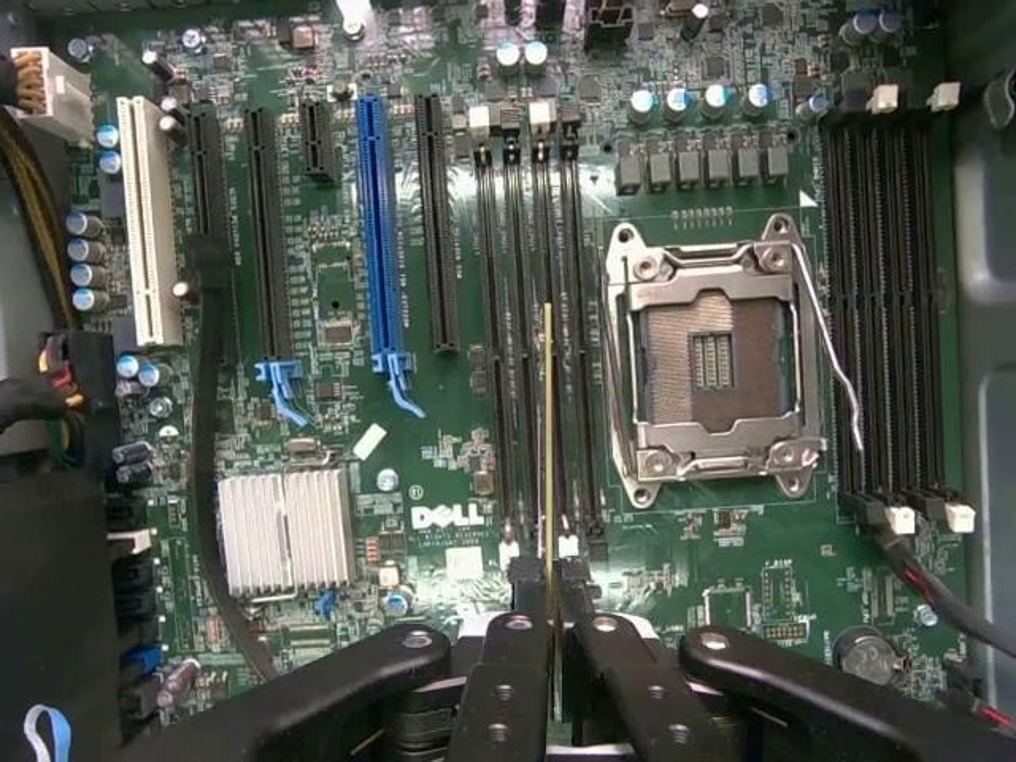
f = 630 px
After releasing the heatsink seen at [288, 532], which way in the camera image should the wrist move to get to the CPU socket, right or left?
right
Would pushing the CPU socket to the left, as seen from the camera, move it toward the heatsink?
yes
